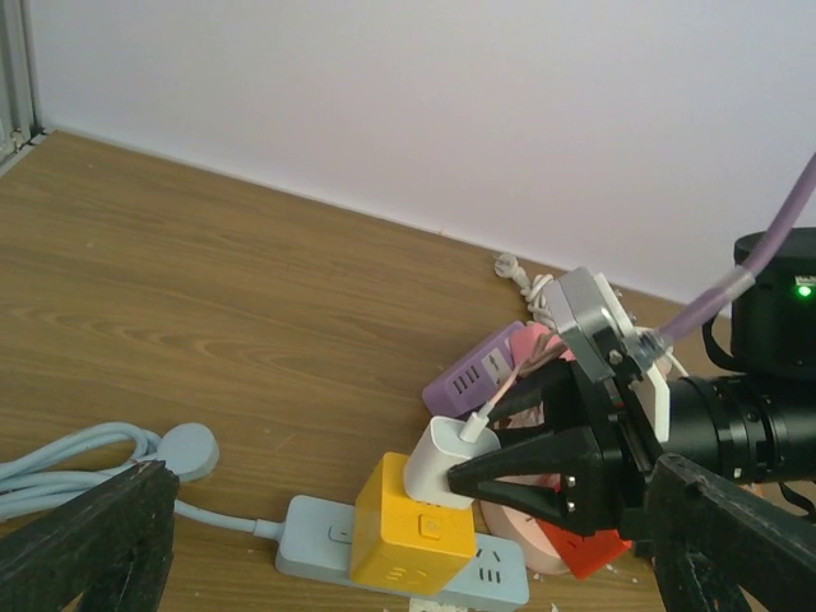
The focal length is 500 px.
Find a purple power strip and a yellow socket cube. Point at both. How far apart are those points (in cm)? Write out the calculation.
Purple power strip: pixel (468, 383), depth ≈ 45.2 cm
Yellow socket cube: pixel (412, 547), depth ≈ 27.4 cm
Difference in the image plane ≈ 8.4 cm
Depth difference = 45.2 − 27.4 = 17.8 cm
Straight-line distance = √(difference in the image plane² + depth difference²) = √(8.4² + 17.8²) = 19.7 cm
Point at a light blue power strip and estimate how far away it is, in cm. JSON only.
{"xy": [319, 528], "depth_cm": 32.4}
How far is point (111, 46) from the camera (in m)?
0.55
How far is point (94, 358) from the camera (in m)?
0.38
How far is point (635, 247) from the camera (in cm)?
79.2
